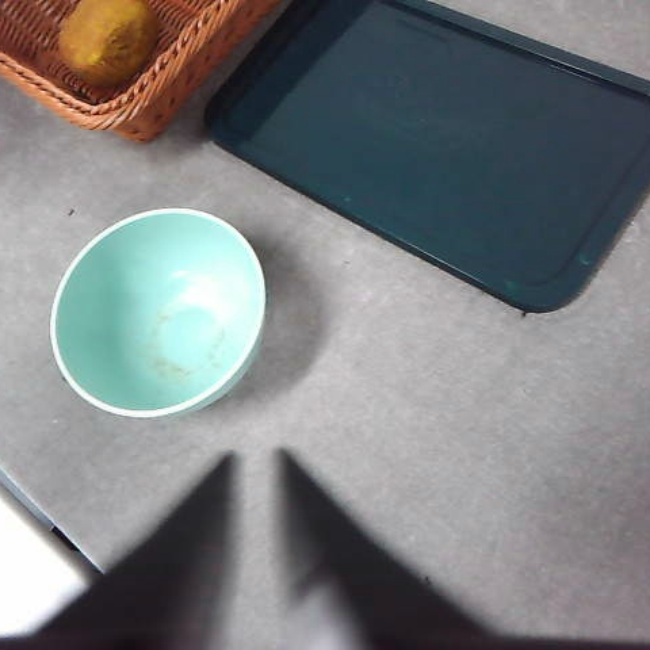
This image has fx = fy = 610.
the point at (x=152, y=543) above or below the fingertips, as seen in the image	below
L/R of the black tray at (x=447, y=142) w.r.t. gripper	right
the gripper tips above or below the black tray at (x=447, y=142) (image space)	below
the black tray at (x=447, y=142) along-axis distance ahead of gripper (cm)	29.3
